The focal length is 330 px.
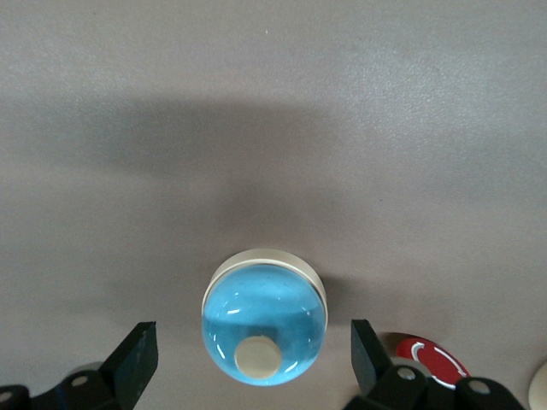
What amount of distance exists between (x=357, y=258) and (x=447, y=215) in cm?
4.8

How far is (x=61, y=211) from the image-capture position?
17.0cm

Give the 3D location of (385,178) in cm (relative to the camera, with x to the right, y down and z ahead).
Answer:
(5.2, -1.3, 15.6)

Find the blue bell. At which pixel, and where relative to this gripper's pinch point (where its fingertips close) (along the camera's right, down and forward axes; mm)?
(264, 316), offset (6, -13, -25)

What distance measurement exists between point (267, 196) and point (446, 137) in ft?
0.284

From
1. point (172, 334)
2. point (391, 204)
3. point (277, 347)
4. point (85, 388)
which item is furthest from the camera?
point (172, 334)

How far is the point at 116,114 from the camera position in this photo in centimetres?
15.5

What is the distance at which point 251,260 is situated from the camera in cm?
16.0

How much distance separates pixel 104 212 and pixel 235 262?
0.072 m

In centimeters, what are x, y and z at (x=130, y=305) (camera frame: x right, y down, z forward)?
(-8.0, 5.5, 18.2)

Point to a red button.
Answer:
[426, 360]

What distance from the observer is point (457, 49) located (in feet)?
0.460

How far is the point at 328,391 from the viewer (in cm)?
18.9

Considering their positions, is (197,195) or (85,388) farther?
(197,195)

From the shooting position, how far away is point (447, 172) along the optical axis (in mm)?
154

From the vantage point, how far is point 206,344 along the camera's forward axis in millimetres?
150

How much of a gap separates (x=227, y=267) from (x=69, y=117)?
105 mm

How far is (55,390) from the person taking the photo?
10.0 cm

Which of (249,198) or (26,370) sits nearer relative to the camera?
(249,198)
